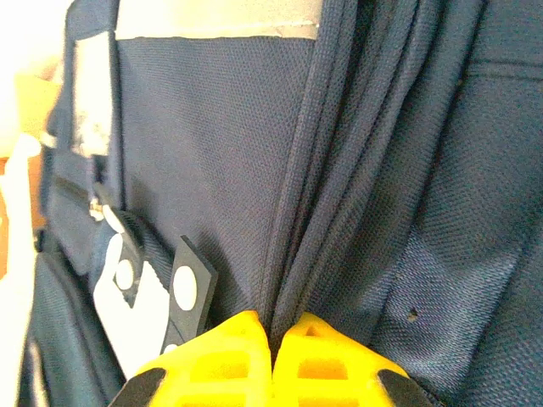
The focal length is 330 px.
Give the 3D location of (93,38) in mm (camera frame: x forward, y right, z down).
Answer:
(196, -105, -100)

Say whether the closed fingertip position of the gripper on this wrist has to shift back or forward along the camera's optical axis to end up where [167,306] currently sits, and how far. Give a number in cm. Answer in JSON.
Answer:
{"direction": "forward", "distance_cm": 3.7}

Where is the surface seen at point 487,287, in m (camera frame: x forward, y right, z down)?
(0.077, 0.050, 0.019)

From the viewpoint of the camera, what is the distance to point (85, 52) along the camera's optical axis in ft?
0.697

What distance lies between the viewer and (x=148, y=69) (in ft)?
0.467

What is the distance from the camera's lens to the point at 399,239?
86 millimetres

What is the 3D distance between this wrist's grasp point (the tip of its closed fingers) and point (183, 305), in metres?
0.035

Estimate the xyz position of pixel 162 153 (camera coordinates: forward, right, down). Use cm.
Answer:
(14.3, -4.7, -2.3)

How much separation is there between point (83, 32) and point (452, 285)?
24.5cm

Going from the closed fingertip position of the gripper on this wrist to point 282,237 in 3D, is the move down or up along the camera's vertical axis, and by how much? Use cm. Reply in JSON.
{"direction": "up", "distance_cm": 2.8}

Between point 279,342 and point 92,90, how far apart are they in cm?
20.0

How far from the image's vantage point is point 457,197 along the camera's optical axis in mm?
79

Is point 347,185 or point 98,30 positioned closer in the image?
point 347,185

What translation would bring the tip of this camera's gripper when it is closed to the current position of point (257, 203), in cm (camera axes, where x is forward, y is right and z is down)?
(0.3, -0.5, -3.7)

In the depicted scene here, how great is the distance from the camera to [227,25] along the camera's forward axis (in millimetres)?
102

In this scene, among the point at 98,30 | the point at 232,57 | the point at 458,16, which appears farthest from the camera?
the point at 98,30

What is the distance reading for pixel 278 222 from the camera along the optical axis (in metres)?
0.083

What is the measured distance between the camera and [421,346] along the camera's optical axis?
0.276 feet

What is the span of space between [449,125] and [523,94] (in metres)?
0.015

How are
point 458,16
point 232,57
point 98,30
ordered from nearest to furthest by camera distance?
point 458,16, point 232,57, point 98,30

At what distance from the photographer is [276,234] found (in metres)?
0.083

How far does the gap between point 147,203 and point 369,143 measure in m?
0.115

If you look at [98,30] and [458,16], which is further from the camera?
[98,30]

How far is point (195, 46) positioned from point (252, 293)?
0.278 feet

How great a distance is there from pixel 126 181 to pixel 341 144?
132 mm

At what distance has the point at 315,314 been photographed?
0.297 ft

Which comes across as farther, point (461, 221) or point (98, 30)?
point (98, 30)
